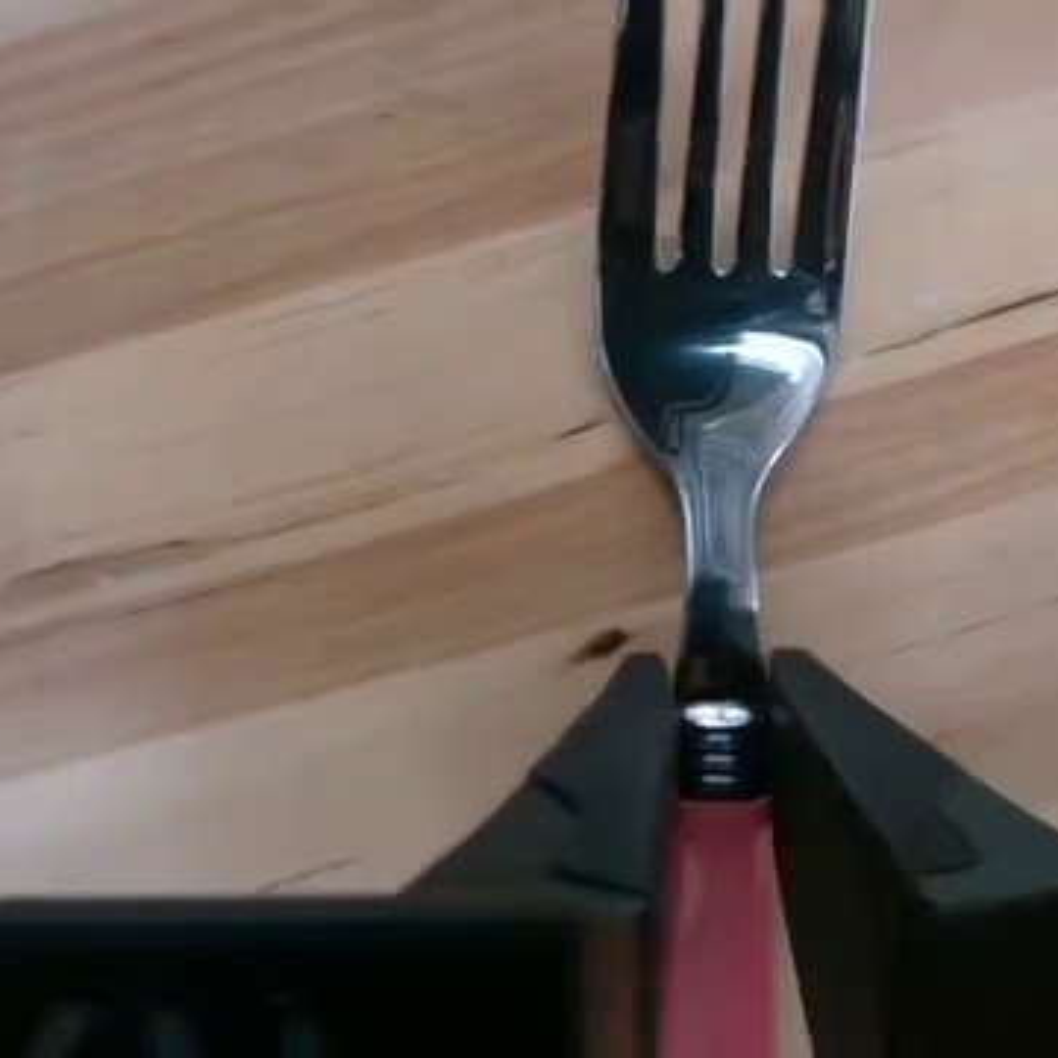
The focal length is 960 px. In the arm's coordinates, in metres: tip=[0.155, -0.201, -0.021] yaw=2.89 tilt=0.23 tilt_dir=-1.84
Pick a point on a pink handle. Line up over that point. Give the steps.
Pink handle: pixel (721, 918)
Going straight down, the gripper lands at: (716, 694)
Offset right in the picture ≈ -0.001 m
Offset up in the picture ≈ -0.020 m
Picture right, in the arm's axes = (cos(yaw), sin(yaw)) = (cos(2.89), sin(2.89)) = (-0.969, 0.249)
Picture up, in the arm's axes = (-sin(yaw), cos(yaw)) = (-0.249, -0.969)
Move = offset right × picture right + offset up × picture up = -0.001 × (-0.969, 0.249) + (-0.020) × (-0.249, -0.969) = (0.006, 0.019) m
Goal = tip + move = (0.155, -0.201) + (0.006, 0.019) = (0.161, -0.182) m
Length of the move = √(0.006² + 0.019²) = 0.01992 m
Lined up before the move (within 0.02 m)? 0.01992 < 0.02, so yes
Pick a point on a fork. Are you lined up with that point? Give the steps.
Fork: pixel (733, 324)
Going straight down, the gripper lands at: (716, 694)
Offset right in the picture ≈ 0.000 m
Offset up in the picture ≈ 0.040 m
Picture right, in the arm's axes = (cos(yaw), sin(yaw)) = (cos(2.89), sin(2.89)) = (-0.969, 0.249)
Picture up, in the arm's axes = (-sin(yaw), cos(yaw)) = (-0.249, -0.969)
Move = offset right × picture right + offset up × picture up = 0.000 × (-0.969, 0.249) + 0.040 × (-0.249, -0.969) = (-0.010, -0.039) m
Goal = tip + move = (0.155, -0.201) + (-0.010, -0.039) = (0.145, -0.240) m
Length of the move = √((-0.010)² + (-0.039)²) = 0.040 m
Lined up (within 0.02 m)? 0.040 ≥ 0.02, so no
